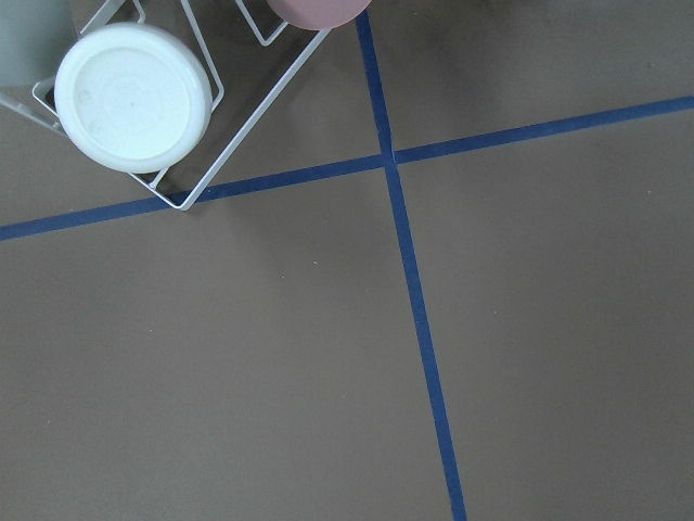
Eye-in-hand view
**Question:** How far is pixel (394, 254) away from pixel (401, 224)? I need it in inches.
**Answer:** approx 0.9 in

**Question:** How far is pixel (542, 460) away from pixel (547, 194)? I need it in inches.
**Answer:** approx 7.7 in

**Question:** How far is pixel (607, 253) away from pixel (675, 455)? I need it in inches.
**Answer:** approx 6.3 in

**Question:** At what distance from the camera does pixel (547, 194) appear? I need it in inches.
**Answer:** Looks like 14.6 in.

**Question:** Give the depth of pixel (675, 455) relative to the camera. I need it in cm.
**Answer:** I'd estimate 37.7 cm.

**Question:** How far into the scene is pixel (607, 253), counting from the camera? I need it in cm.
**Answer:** 37.4 cm or so.

